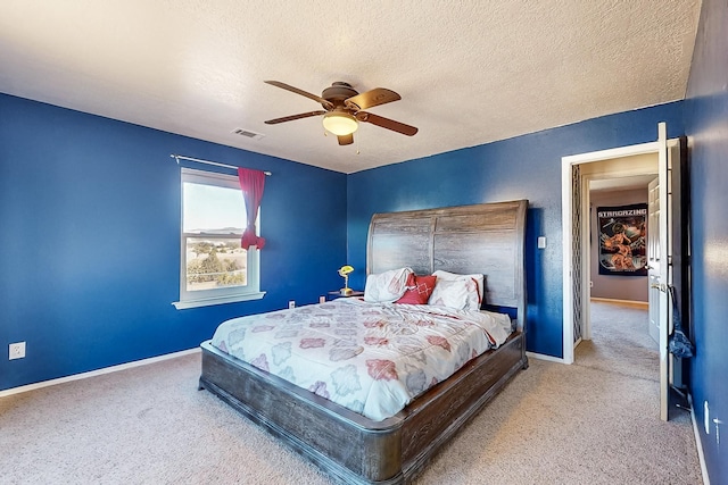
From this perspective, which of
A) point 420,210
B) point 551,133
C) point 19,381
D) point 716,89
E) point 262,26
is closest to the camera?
point 716,89

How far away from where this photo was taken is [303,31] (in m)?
1.97

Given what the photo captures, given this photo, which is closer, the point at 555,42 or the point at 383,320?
the point at 555,42

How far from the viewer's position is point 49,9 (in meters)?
1.80

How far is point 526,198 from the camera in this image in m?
3.80

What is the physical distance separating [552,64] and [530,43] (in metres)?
0.36

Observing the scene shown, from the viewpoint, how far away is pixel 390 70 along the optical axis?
7.85ft

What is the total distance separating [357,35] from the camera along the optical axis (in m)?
2.00

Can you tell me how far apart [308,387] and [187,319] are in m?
2.55

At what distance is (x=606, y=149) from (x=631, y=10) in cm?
177

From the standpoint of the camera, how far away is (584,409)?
2.51 m

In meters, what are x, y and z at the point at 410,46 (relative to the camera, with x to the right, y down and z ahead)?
(0.29, -1.25, 2.11)

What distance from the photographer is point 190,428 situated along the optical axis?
226cm

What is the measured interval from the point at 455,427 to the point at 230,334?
5.94ft

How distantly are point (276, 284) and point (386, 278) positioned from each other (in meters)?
1.70

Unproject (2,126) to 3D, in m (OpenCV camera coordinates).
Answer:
(-3.05, -0.98, 2.79)

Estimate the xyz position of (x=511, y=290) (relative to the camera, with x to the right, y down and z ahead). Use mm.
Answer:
(1589, 515, 3566)

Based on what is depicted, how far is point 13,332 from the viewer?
2828mm

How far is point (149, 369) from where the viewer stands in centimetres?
335

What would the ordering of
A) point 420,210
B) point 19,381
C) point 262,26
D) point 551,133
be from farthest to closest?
point 420,210, point 551,133, point 19,381, point 262,26

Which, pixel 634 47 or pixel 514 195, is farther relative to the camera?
pixel 514 195

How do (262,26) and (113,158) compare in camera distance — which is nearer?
(262,26)

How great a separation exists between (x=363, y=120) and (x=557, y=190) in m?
2.36
